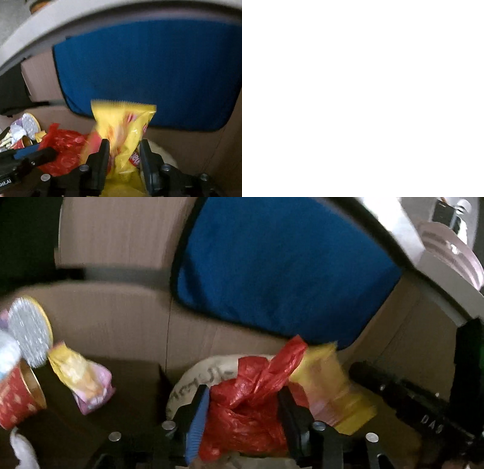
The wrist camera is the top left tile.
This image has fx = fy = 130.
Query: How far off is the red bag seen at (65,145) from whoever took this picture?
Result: Depth: 164 mm.
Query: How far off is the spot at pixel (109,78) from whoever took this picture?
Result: Depth: 234 mm.
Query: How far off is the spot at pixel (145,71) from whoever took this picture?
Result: Depth: 210 mm.
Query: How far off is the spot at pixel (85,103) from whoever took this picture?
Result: Depth: 276 mm.
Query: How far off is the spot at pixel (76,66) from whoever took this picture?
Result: Depth: 237 mm.
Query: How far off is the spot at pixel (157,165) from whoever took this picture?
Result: Depth: 82 mm.
